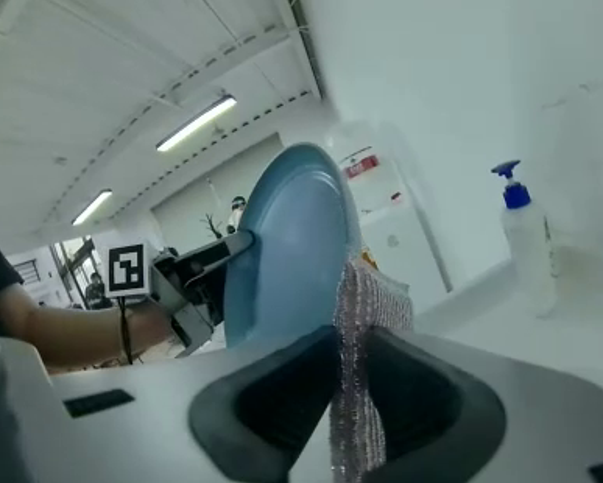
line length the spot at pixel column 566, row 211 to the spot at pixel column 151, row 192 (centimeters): 596.4
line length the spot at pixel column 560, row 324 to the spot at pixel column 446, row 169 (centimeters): 51.1
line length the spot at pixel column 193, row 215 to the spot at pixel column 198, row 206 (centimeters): 22.7
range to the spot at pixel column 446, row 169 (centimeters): 55.8
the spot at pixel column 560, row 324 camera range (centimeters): 17.1
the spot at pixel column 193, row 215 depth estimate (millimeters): 4765
